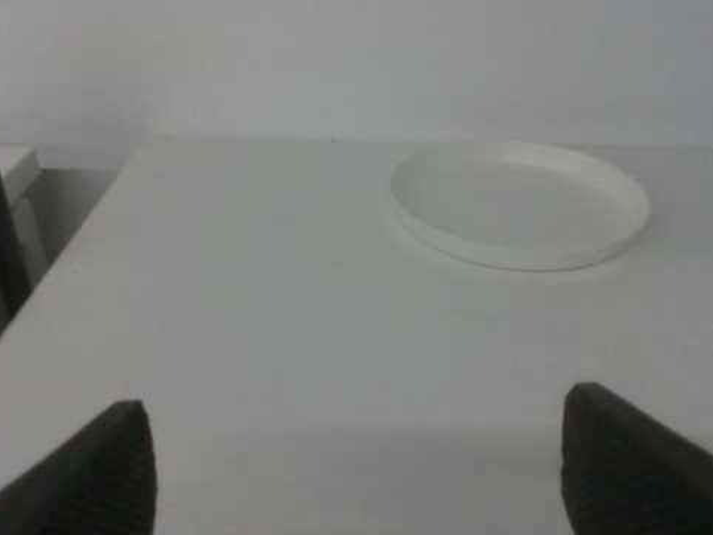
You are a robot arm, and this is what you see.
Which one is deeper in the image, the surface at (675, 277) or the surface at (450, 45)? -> surface at (450, 45)
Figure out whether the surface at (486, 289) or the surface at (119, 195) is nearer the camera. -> surface at (486, 289)
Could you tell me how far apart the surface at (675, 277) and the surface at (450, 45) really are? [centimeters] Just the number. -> 27.1
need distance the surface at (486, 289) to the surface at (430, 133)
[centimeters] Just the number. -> 24.2
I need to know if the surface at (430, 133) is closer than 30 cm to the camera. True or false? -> False
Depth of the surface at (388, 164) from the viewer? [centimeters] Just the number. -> 59.0
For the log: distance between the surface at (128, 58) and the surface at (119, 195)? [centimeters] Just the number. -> 14.1
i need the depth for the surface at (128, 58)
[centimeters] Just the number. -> 59.4
